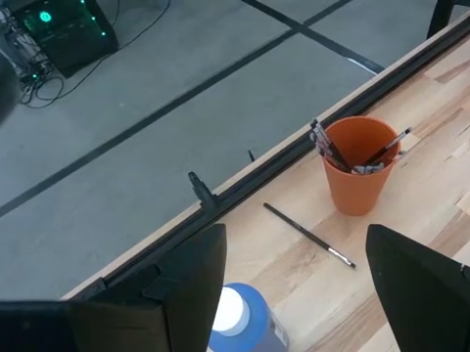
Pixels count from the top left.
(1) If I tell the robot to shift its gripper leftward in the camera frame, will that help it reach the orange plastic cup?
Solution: no
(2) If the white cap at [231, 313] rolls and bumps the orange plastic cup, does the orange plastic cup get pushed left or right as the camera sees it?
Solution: right
